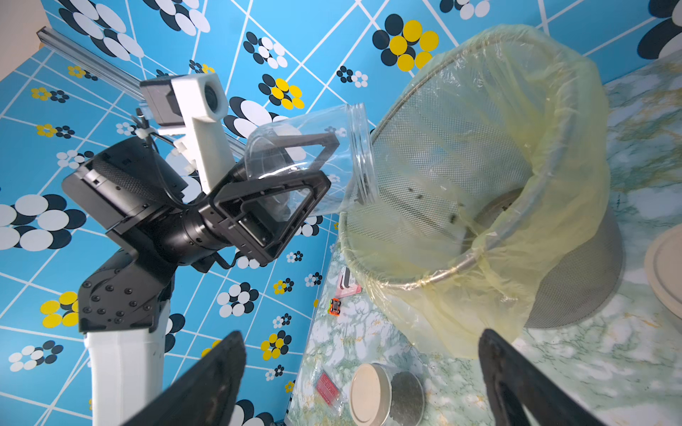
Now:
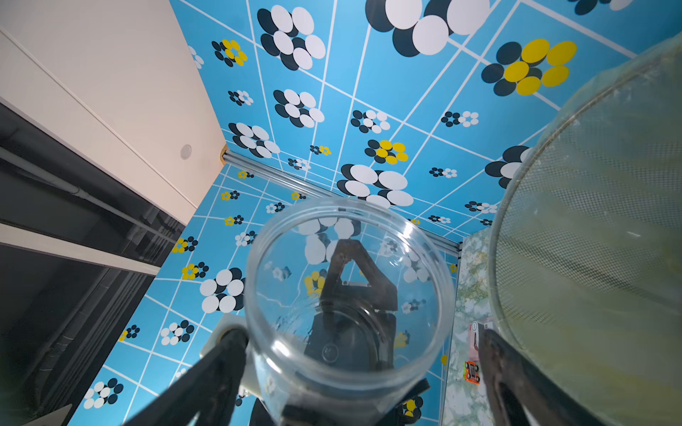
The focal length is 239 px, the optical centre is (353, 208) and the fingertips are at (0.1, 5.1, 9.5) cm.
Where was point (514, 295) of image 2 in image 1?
[359, 219]
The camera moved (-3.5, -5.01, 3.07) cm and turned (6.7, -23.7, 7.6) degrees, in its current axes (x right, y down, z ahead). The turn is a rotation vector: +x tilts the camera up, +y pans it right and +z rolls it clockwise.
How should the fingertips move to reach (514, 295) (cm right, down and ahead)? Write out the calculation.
Same point in image 1: (359, 219)
Lens distortion: small, but non-square pixels can throw off triangulation
Depth ≈ 26.8 cm
Right of the camera ≈ 18.0 cm
Down from the camera ≈ 9.2 cm
From the fingertips = (right, down, depth) − fingertips = (18.0, 9.2, 26.8) − (0.1, 5.1, 9.5) = (17.9, 4.1, 17.3) cm
Between the fingers? no
